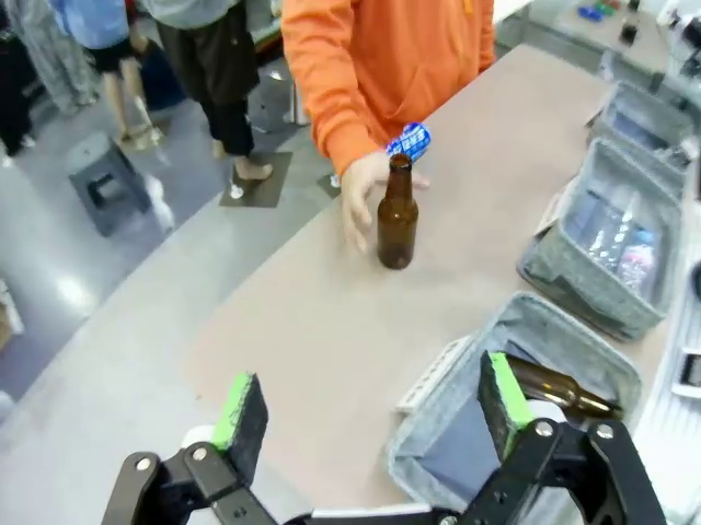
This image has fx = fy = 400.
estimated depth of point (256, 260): 1.66 meters.
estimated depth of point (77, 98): 2.46 meters.
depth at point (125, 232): 1.80 meters.
